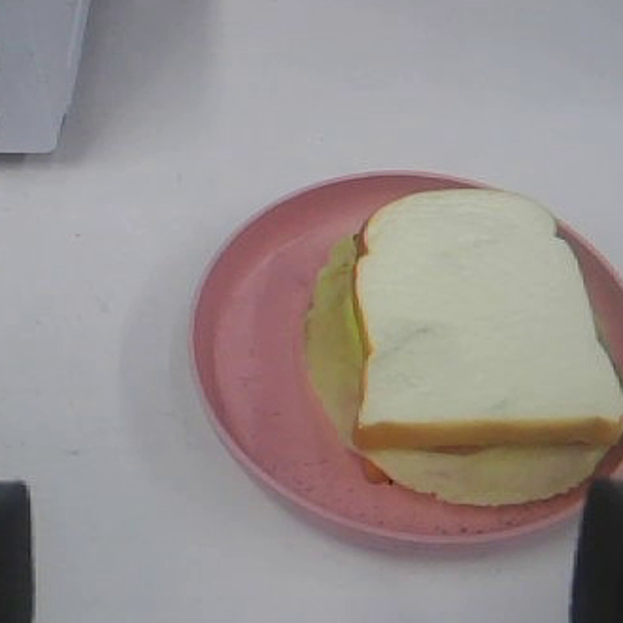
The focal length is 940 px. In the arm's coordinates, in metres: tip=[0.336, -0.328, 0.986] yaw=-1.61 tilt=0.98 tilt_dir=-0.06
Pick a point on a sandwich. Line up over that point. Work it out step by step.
Sandwich: at (461, 369)
Going straight down, the gripper lands: below the picture
Gap right in the picture: about 0.077 m
Gap up in the picture: about 0.161 m
Picture right, in the arm's axes = (cos(yaw), sin(yaw)) = (cos(-1.61), sin(-1.61)) = (-0.039, -0.999)
Picture up, in the arm's axes = (-sin(yaw), cos(yaw)) = (0.999, -0.039)
Move = gap right * picture right + gap up * picture up = 0.077 * (-0.039, -0.999) + 0.161 * (0.999, -0.039) = (0.158, -0.083) m
New position = tip + move = (0.336, -0.328) + (0.158, -0.083) = (0.494, -0.411) m
Length of the move = sqrt(0.158^2 + (-0.083)^2) = 0.178 m
Lined up already (within 0.02 m)? 0.178 >= 0.02, so no
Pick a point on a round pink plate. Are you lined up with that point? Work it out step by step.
Round pink plate: at (255, 293)
Going straight down, the gripper lands: below the picture
Gap right in the picture: about -0.011 m
Gap up in the picture: about 0.234 m
Picture right, in the arm's axes = (cos(yaw), sin(yaw)) = (cos(-1.61), sin(-1.61)) = (-0.039, -0.999)
Picture up, in the arm's axes = (-sin(yaw), cos(yaw)) = (0.999, -0.039)
Move = gap right * picture right + gap up * picture up = -0.011 * (-0.039, -0.999) + 0.234 * (0.999, -0.039) = (0.234, 0.002) m
New position = tip + move = (0.336, -0.328) + (0.234, 0.002) = (0.570, -0.326) m
Length of the move = sqrt(0.234^2 + 0.002^2) = 0.234 m
Lined up (within 0.02 m)? 0.234 >= 0.02, so no
